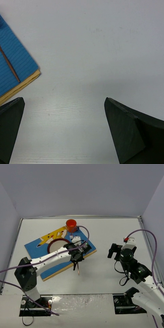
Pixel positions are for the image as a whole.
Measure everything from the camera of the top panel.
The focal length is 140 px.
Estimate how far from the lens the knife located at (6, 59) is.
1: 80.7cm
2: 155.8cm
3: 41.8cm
3
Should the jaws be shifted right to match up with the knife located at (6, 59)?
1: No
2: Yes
1
